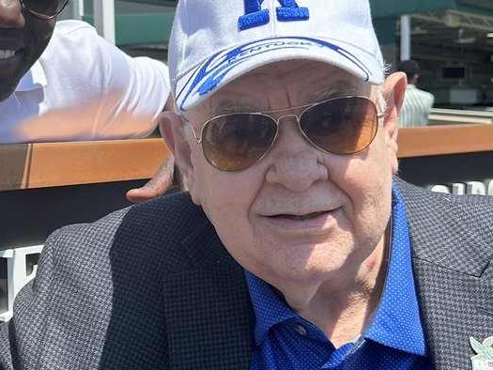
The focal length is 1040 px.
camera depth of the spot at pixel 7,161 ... 124.7 centimetres
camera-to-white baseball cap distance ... 84.7 centimetres
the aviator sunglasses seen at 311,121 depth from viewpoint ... 84.9 centimetres
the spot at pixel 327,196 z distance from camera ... 85.1 centimetres
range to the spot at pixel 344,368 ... 86.4 centimetres
